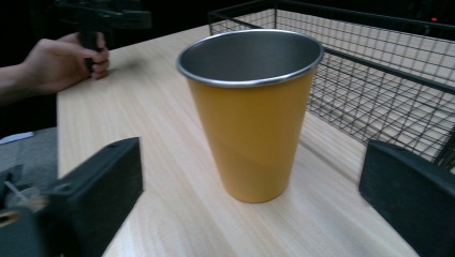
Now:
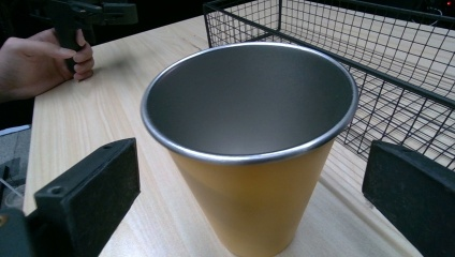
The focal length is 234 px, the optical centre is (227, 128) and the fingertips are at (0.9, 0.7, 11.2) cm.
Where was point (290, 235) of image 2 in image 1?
[284, 182]
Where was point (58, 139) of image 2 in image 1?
[83, 125]
